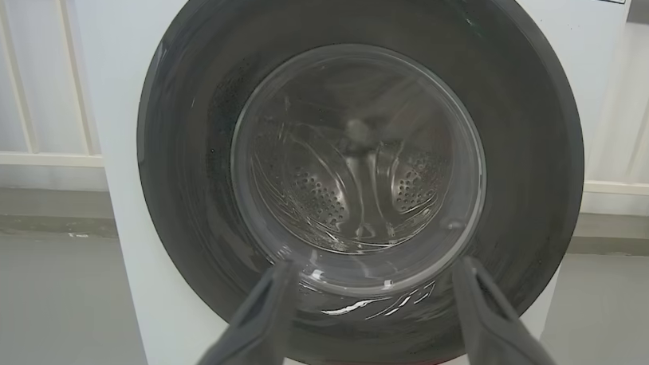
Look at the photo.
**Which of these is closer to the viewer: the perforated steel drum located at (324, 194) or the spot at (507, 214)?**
The spot at (507, 214).

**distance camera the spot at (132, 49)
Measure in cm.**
47.9 centimeters.

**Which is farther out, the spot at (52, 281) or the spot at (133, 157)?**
The spot at (52, 281).

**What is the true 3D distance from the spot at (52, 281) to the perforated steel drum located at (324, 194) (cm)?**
103.1 centimeters.

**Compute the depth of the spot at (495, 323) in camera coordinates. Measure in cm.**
7.3 centimeters.

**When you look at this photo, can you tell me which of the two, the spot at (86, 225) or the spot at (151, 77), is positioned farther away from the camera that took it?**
The spot at (86, 225).

